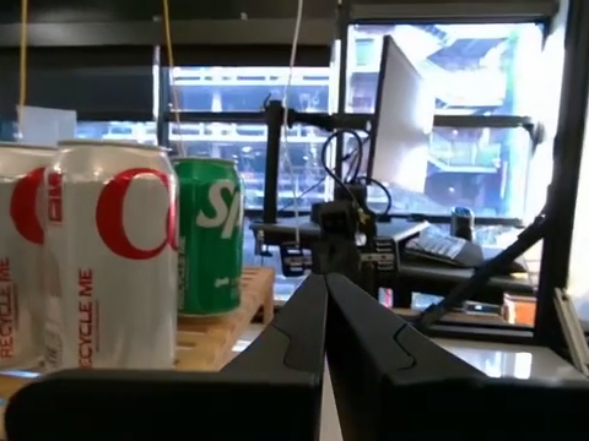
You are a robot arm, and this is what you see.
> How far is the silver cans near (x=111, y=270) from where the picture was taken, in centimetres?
Looks like 17.7 centimetres.
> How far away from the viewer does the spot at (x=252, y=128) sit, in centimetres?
It's 342.1 centimetres away.
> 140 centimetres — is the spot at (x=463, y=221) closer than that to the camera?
no
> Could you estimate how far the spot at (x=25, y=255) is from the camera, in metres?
About 0.197 metres.
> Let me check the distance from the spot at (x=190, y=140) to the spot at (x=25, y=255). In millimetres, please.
That's roughly 3393 millimetres.
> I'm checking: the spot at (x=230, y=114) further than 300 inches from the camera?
no
